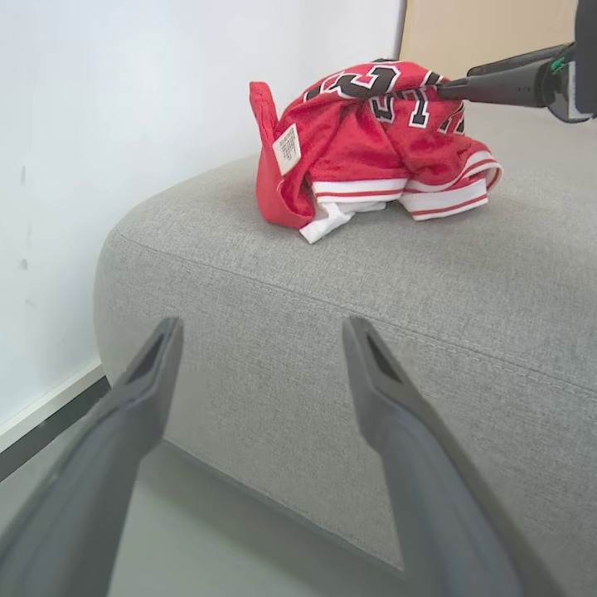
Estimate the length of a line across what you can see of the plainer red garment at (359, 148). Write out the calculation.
True span ≈ 16.3 cm
Edges: (258, 166), (463, 131)
Apparent span = √((463 - 258)² + (166 - 131)²) = 208 px
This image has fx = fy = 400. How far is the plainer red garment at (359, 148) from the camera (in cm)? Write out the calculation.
Depth = focal length · true span / apparent span = 400 · 16.3 / 208 = 31.3 cm
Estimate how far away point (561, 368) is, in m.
0.235
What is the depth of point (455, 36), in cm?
102.3
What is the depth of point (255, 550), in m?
0.441
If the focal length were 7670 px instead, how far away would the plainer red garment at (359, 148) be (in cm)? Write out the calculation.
Depth = focal length · true span / apparent span = 7670 · 16.3 / 208 = 601.1 cm
